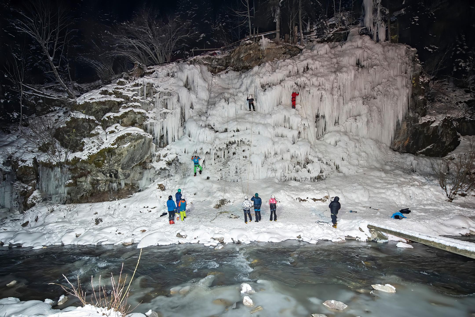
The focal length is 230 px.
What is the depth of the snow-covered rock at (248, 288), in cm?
612.5
